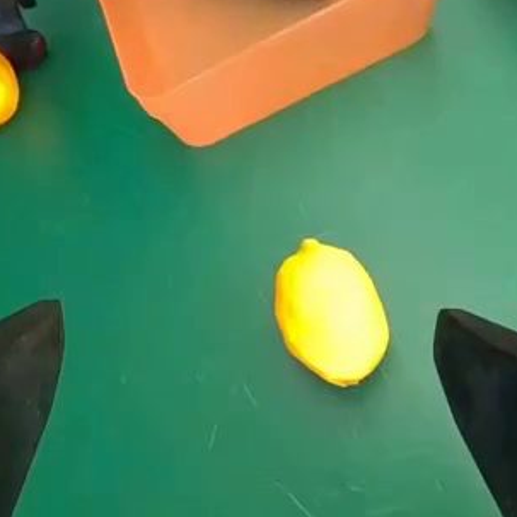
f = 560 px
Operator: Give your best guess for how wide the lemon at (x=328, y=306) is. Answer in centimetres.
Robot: 6
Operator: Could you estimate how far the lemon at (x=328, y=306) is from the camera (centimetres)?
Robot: 25
